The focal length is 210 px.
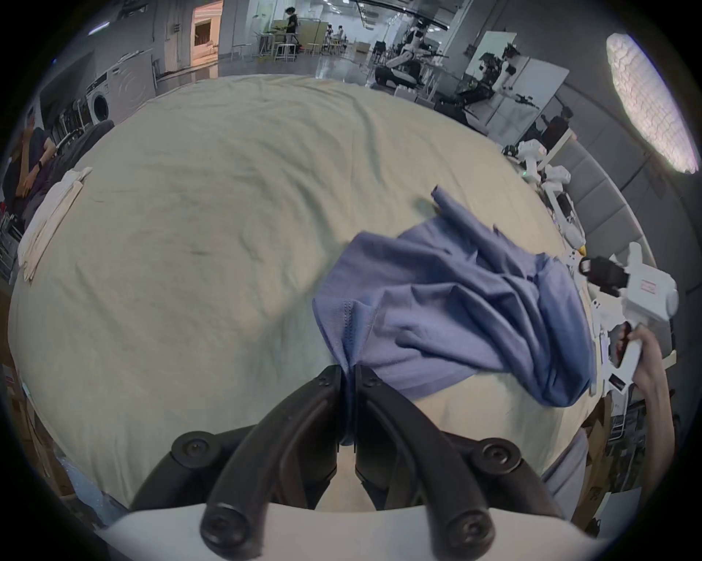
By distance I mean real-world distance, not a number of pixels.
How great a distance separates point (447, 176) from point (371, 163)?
162 mm

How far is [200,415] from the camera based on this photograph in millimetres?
108

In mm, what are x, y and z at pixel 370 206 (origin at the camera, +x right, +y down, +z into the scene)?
(22, -90, 237)

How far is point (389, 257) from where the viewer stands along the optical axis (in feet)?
0.65

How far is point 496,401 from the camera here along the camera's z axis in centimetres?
17.6

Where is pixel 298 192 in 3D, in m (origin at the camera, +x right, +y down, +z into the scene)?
(-0.061, -0.102, 0.219)

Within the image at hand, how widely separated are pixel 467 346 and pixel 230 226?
0.27 m

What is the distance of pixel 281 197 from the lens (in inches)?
8.28

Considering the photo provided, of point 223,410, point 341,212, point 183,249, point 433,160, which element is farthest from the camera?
point 433,160

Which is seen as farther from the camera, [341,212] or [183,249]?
[341,212]

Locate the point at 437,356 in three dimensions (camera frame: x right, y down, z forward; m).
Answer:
(0.083, 0.072, 0.180)

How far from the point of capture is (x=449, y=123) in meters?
0.58

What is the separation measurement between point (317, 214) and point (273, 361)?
151mm

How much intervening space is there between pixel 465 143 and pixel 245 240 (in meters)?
0.69

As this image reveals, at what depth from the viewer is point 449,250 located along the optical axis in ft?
0.78

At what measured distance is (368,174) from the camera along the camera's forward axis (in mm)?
266

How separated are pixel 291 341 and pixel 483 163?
25.91 inches

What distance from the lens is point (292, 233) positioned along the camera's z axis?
0.19 metres

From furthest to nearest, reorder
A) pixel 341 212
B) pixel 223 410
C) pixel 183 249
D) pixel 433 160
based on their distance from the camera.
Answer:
pixel 433 160 → pixel 341 212 → pixel 183 249 → pixel 223 410

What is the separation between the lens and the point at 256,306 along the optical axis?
0.516 feet

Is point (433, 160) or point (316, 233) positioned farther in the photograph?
point (433, 160)

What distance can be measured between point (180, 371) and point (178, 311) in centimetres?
5.1

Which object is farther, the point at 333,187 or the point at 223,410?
the point at 333,187
